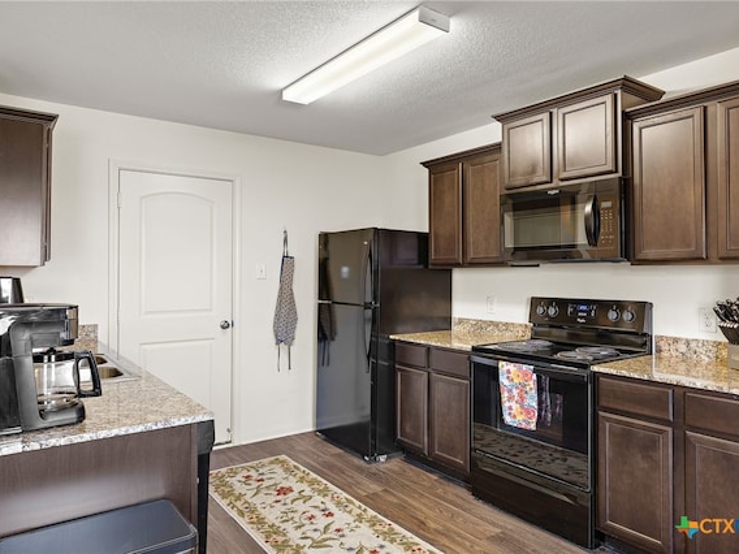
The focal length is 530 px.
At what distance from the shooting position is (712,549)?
214 centimetres

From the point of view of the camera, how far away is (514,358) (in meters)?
2.90

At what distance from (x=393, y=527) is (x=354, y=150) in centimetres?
305

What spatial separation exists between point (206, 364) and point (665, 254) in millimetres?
3090

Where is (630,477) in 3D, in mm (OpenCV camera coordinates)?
(1177, 907, 2405)

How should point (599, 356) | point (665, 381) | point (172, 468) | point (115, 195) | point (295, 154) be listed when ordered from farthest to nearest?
point (295, 154)
point (115, 195)
point (599, 356)
point (665, 381)
point (172, 468)

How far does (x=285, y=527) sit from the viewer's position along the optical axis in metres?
2.80

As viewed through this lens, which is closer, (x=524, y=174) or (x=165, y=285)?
(x=524, y=174)

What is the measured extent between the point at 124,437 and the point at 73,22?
180cm

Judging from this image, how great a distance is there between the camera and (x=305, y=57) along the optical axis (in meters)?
2.67

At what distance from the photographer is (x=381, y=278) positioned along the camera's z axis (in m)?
3.74

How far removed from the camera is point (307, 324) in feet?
14.6

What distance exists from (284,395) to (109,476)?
2715 millimetres

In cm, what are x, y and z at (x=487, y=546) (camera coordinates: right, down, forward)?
(57, 131, 258)

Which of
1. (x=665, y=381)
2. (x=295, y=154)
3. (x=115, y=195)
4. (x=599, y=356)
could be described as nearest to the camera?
(x=665, y=381)

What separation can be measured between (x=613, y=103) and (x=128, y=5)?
2.25 m

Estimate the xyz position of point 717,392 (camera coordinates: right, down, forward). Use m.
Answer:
(1.38, 0.46, 2.12)

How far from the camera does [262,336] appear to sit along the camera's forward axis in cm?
421

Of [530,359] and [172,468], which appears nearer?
[172,468]

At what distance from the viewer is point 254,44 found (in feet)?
8.27

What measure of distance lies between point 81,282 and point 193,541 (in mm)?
2556

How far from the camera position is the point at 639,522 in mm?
2372

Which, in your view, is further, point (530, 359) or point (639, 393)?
point (530, 359)
